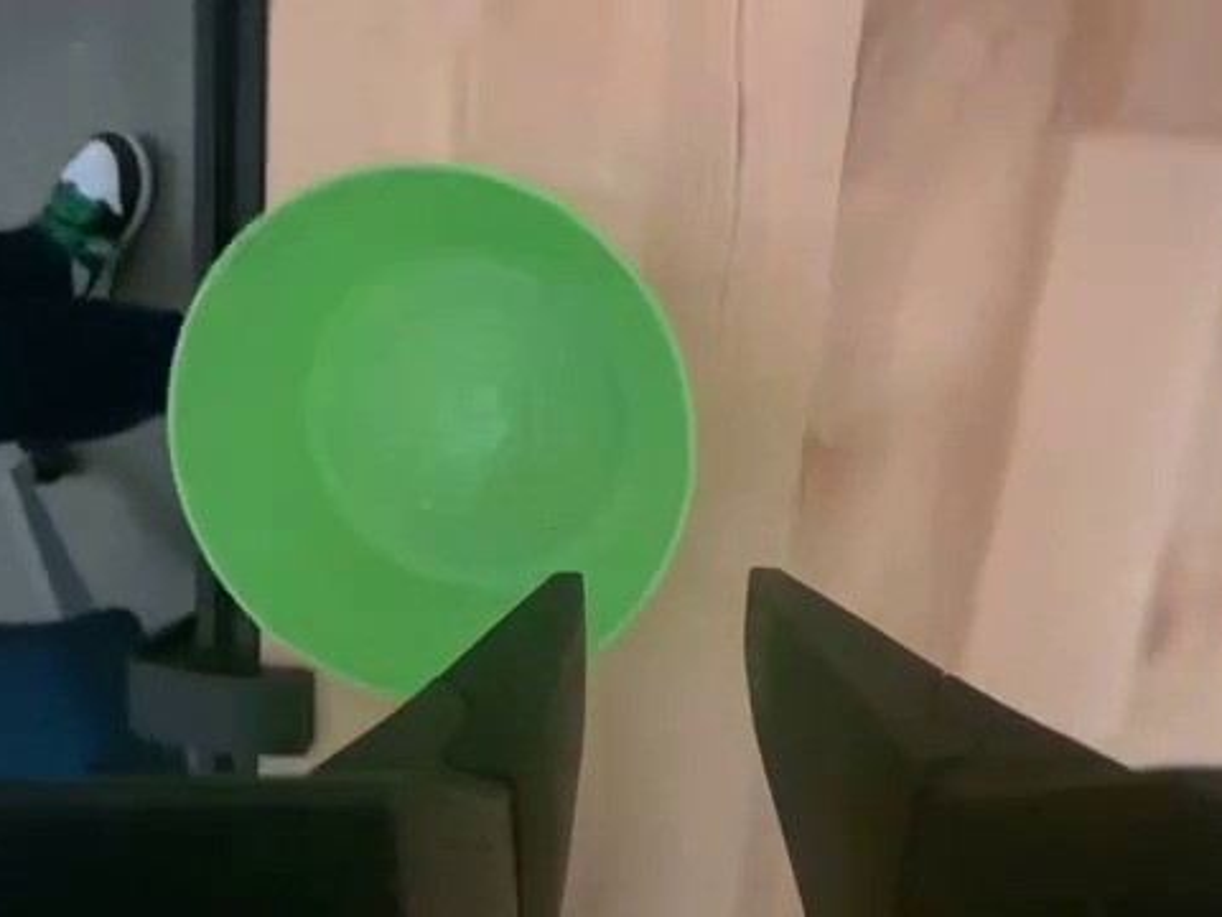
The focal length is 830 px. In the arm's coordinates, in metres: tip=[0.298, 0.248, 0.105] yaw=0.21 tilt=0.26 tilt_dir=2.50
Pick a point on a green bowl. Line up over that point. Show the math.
Green bowl: pixel (431, 421)
Where the gripper would land: (699, 494)
Error right in the picture ~ -0.074 m
Error up in the picture ~ 0.011 m
Picture right, in the arm's axes = (cos(yaw), sin(yaw)) = (cos(0.21), sin(0.21)) = (0.978, 0.208)
Picture up, in the arm's axes = (-sin(yaw), cos(yaw)) = (-0.208, 0.978)
Move = error right * picture right + error up * picture up = -0.074 * (0.978, 0.208) + 0.011 * (-0.208, 0.978) = (-0.075, -0.005) m
Target = tip + move = (0.298, 0.248) + (-0.075, -0.005) = (0.223, 0.243) m
Distance to move = sqrt((-0.075)**2 + (-0.005)**2) = 0.075 m
Lined up before moving (within 0.02 m)? 0.075 >= 0.02, so no
